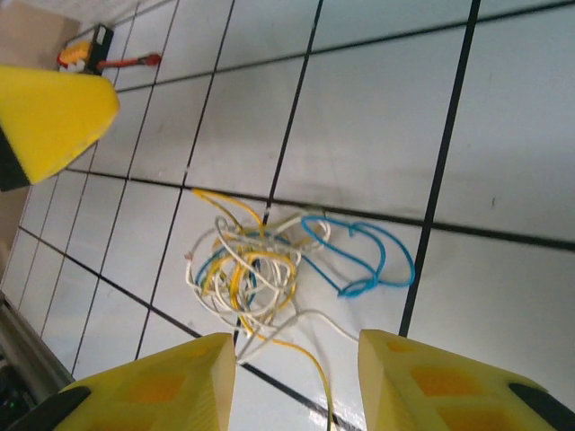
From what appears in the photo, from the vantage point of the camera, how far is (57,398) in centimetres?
6.2

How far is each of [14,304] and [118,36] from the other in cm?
38.9

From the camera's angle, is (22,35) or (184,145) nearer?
(184,145)

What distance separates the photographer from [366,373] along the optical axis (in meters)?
0.09

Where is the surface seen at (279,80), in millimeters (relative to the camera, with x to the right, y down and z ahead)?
(-5, -96, 244)

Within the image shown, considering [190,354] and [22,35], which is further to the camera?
[22,35]

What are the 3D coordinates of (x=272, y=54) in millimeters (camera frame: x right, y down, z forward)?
(-10, -119, 255)

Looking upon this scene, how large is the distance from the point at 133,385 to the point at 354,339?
0.12m

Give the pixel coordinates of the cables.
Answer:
(256,275)

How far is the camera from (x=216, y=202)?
0.849ft

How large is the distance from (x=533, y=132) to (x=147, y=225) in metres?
0.28

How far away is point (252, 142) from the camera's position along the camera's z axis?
24.8 centimetres

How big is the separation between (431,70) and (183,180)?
7.89 inches

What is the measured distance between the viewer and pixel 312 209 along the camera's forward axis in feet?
0.67

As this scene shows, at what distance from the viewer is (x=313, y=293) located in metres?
0.19

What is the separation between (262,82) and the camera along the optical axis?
0.836 feet

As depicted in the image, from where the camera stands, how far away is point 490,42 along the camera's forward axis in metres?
0.16

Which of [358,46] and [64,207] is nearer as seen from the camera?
[358,46]
